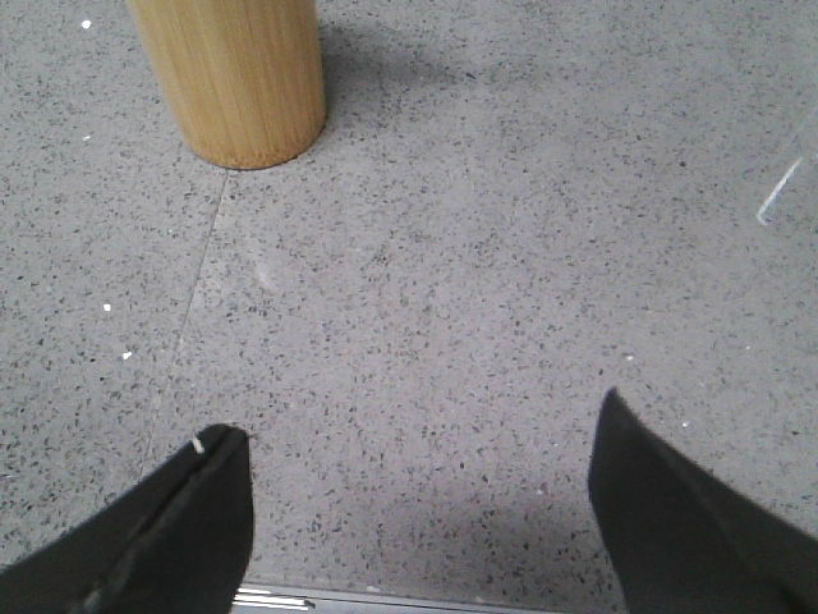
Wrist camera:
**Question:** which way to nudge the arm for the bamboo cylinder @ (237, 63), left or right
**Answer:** left

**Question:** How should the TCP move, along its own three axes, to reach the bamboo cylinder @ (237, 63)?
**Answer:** left 7.7 cm, up 6.7 cm, forward 19.2 cm

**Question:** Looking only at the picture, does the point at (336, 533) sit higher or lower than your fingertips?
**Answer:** lower

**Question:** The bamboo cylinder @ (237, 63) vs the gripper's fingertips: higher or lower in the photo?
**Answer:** higher

